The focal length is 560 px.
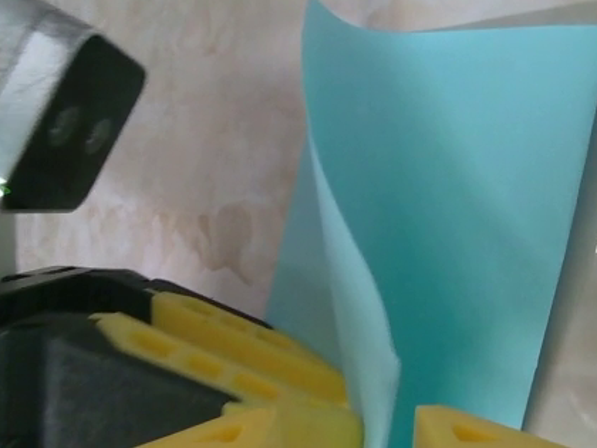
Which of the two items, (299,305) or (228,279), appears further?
(228,279)

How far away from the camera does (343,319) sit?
156mm

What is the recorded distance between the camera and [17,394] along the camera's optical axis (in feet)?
0.351

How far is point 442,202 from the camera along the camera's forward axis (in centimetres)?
13.2

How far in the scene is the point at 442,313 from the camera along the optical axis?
130mm

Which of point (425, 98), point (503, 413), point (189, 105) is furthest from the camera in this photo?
point (189, 105)

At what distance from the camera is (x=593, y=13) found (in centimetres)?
10.5

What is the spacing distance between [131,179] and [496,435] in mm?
242

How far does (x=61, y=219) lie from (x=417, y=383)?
0.302 m

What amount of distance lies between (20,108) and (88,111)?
0.54 inches

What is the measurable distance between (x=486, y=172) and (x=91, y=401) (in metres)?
0.093

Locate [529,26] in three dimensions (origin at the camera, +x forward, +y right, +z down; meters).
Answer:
(0.116, 0.050, -0.043)

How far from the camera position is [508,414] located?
0.115m

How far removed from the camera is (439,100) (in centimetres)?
13.4

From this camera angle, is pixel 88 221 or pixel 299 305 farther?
pixel 88 221

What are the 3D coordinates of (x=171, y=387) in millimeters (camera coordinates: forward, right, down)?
(106, -24, 30)

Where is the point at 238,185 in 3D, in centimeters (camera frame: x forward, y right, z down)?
(20.5, -2.2, -1.4)

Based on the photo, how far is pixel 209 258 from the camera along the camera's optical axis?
8.64 inches

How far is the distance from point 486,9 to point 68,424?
0.403ft

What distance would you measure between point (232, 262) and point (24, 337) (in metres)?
0.101

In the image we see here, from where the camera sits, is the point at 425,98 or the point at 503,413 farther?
the point at 425,98

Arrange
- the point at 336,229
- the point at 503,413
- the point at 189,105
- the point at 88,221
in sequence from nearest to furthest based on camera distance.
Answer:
the point at 503,413 → the point at 336,229 → the point at 189,105 → the point at 88,221

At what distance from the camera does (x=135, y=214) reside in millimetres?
278
